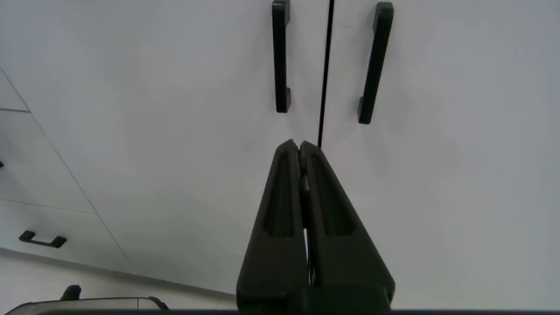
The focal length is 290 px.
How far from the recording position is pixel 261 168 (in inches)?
13.12

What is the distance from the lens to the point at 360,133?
0.892ft

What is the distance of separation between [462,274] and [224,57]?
0.413 meters

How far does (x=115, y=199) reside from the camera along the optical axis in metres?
0.448

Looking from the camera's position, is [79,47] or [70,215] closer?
[79,47]

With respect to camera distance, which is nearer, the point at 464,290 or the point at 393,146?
the point at 393,146

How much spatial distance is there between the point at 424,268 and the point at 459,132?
232 millimetres

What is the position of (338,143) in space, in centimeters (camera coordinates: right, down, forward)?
(5.9, -1.3, 28.6)

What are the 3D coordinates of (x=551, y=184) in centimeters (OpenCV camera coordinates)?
(25.8, 2.6, 26.6)

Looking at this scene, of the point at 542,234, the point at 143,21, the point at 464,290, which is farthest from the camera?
the point at 464,290

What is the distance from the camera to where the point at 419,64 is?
220 mm

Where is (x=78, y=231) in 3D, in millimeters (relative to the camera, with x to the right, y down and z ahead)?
(-402, 150, 562)

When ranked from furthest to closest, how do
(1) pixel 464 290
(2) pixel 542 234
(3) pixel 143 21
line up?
(1) pixel 464 290 > (2) pixel 542 234 > (3) pixel 143 21

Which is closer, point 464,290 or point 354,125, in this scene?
point 354,125

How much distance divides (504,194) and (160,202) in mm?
432

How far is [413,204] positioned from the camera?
1.036ft

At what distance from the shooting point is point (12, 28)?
276mm

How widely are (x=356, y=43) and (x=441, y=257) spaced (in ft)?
1.005

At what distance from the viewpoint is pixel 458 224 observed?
323 mm

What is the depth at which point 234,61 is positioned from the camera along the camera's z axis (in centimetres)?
25.0

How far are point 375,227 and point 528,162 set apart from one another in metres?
0.169

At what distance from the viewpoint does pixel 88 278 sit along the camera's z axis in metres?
0.736

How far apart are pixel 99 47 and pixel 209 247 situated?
34.3 centimetres
